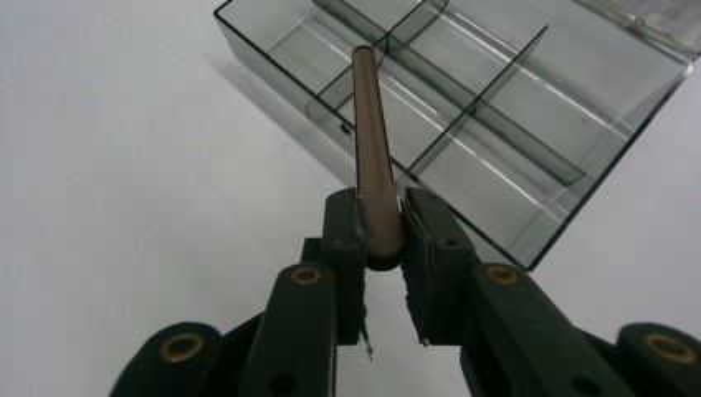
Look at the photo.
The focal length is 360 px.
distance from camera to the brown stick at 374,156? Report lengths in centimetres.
11

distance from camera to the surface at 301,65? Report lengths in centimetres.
21

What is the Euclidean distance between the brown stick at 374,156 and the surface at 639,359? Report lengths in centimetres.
8

